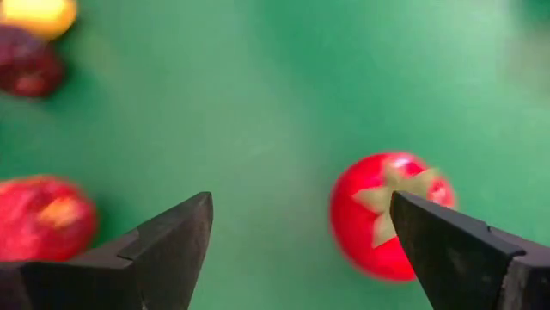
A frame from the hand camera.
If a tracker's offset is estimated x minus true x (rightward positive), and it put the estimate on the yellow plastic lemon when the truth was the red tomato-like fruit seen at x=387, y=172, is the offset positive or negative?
negative
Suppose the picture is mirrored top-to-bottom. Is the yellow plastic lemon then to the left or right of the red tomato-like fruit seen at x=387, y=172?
left
